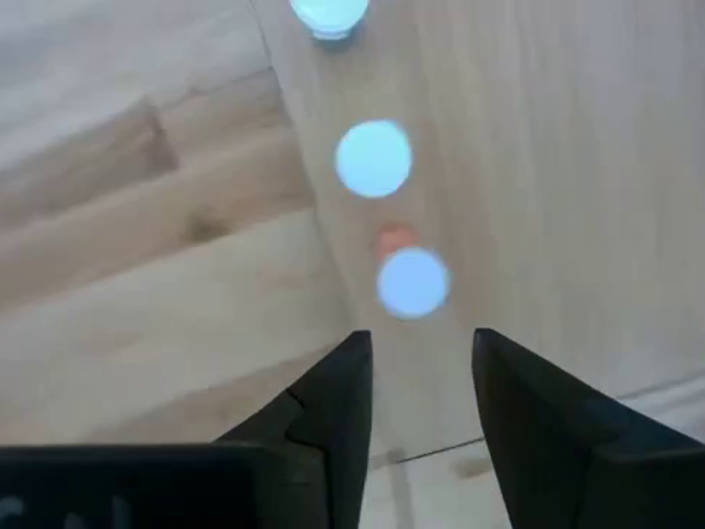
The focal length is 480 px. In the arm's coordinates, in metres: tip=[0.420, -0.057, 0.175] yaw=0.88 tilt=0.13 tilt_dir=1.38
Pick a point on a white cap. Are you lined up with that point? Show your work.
White cap: at (413, 284)
Going straight down, the gripper lands at: (387, 273)
Error right in the image ~ 0.010 m
Error up in the image ~ -0.004 m
Image right, in the arm's axes = (cos(yaw), sin(yaw)) = (cos(0.88), sin(0.88)) = (0.637, 0.771)
Image up, in the arm's axes = (-sin(yaw), cos(yaw)) = (-0.771, 0.637)
Move = error right * image right + error up * image up = 0.010 * (0.637, 0.771) + (-0.004) * (-0.771, 0.637) = (0.009, 0.005) m
Goal = tip + move = (0.420, -0.057) + (0.009, 0.005) = (0.429, -0.052) m
Distance to move = sqrt(0.009**2 + 0.005**2) = 0.010 m
Lined up (within 0.02 m)? 0.010 < 0.02, so yes
